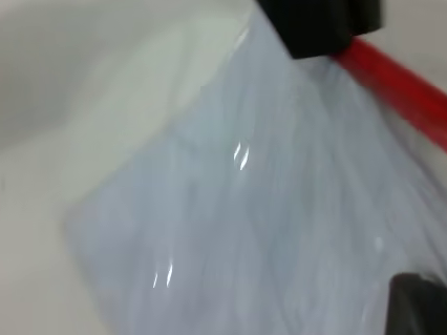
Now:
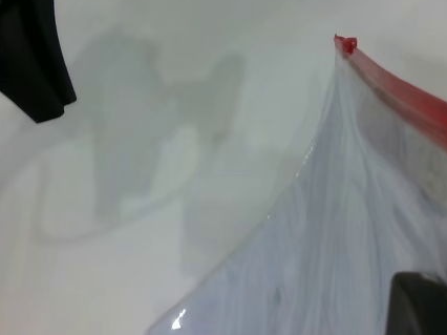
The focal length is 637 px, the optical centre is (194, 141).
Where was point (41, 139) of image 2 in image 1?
out of view
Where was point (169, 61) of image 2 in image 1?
out of view
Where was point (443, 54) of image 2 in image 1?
out of view
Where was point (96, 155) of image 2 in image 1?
out of view
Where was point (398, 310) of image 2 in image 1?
on the gripper
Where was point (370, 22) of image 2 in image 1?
out of view
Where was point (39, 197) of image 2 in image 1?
out of view
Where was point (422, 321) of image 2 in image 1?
on the gripper
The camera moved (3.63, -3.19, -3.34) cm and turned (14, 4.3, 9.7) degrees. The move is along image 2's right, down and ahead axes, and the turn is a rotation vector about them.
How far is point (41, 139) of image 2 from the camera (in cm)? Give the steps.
Match in image 1: out of view, so can't triangulate
Depth ≈ 54.9 cm
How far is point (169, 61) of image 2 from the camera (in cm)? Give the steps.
Match in image 1: out of view, so can't triangulate
Depth ≈ 53.8 cm
